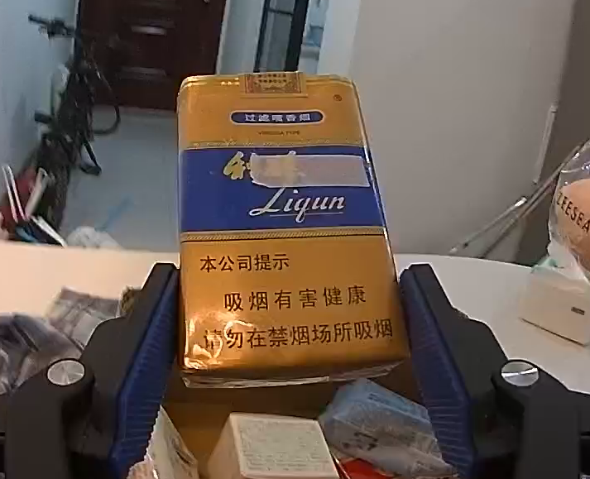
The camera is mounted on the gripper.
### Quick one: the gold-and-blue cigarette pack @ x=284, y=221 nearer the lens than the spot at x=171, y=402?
yes

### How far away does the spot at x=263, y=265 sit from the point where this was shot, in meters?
0.118

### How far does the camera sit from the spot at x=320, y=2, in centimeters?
233.9

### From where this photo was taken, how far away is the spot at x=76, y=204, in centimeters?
222.8

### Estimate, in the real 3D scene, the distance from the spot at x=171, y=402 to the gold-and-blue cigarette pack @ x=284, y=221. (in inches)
9.4

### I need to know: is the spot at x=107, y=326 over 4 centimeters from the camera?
yes

